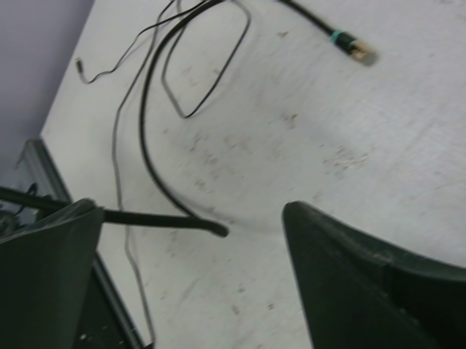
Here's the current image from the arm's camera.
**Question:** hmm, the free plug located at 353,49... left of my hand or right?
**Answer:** Right.

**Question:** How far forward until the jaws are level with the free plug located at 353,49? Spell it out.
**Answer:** One hundred eighty-eight millimetres.

